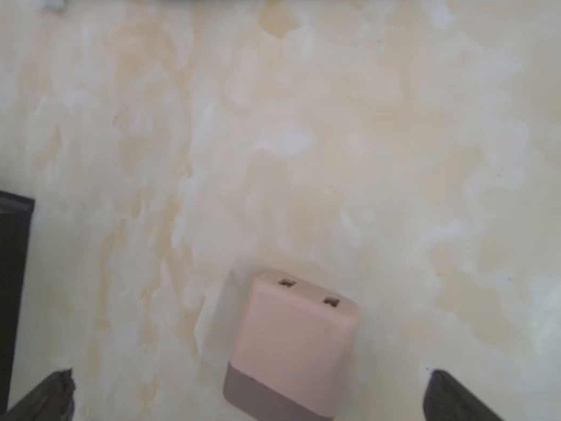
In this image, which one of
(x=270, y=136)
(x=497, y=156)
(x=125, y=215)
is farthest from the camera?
(x=125, y=215)

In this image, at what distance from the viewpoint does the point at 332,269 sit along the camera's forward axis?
0.150 m

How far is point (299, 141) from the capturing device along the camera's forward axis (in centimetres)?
15.4

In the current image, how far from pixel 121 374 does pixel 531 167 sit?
0.653 feet

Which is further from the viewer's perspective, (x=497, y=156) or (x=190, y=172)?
(x=190, y=172)

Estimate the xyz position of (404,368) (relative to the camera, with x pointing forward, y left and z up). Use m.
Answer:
(0.143, -0.045, -0.055)

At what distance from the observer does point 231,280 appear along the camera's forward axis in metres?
0.165

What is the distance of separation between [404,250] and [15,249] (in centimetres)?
21.1

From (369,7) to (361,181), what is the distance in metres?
0.066

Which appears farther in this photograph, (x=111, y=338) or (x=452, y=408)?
(x=111, y=338)

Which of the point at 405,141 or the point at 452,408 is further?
the point at 405,141

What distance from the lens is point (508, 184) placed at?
131mm

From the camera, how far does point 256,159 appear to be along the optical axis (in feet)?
0.526

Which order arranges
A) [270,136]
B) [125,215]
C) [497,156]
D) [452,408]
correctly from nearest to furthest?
1. [452,408]
2. [497,156]
3. [270,136]
4. [125,215]

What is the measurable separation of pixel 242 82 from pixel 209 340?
4.43 inches

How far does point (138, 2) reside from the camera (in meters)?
0.181

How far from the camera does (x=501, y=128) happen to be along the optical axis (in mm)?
131

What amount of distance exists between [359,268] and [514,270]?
51 mm

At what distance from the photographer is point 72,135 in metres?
0.196

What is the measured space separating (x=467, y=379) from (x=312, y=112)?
109 mm

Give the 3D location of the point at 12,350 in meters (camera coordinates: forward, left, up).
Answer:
(0.210, 0.163, -0.079)

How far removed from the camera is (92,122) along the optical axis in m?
0.192

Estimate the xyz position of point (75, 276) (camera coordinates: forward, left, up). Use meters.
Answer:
(0.196, 0.115, -0.034)
